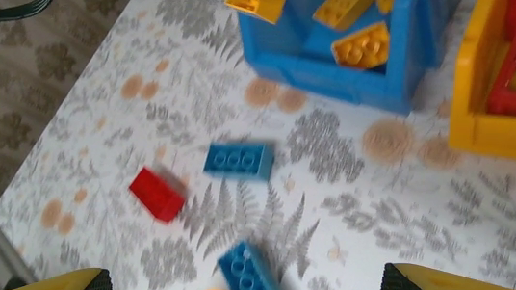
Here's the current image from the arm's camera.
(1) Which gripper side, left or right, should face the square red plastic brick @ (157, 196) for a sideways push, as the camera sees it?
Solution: left
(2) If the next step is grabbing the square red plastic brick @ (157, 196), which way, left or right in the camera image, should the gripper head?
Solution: left
